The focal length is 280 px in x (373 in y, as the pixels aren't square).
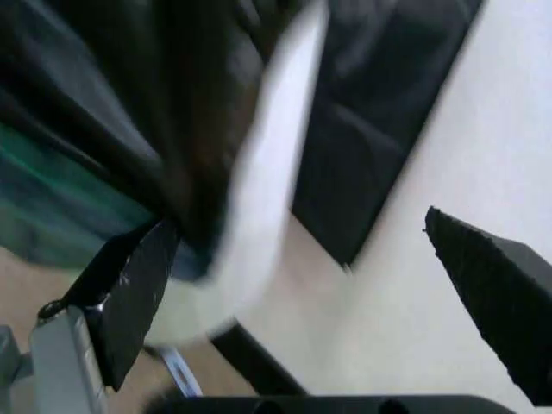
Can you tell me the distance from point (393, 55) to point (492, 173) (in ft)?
0.48

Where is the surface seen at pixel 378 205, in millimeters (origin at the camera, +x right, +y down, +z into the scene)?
(114, -3, 301)

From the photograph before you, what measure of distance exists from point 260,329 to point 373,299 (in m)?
0.17

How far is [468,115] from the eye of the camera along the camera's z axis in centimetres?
30.8

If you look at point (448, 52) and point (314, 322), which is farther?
point (314, 322)

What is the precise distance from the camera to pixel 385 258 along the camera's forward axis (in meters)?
0.35

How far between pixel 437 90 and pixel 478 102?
66 millimetres

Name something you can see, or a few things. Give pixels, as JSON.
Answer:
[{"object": "trash bin", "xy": [268, 191]}]

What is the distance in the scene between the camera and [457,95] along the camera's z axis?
1.021 feet

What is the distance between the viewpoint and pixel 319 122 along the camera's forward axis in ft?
1.07

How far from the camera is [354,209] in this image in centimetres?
31.2

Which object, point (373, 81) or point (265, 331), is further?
point (265, 331)

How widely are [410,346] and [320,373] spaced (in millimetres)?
121

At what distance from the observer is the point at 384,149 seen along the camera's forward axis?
0.30m

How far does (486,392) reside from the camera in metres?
0.32

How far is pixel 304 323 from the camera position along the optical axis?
0.39m

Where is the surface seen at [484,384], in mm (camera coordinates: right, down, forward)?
(241, 150, 315)

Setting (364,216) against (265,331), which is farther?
(265,331)
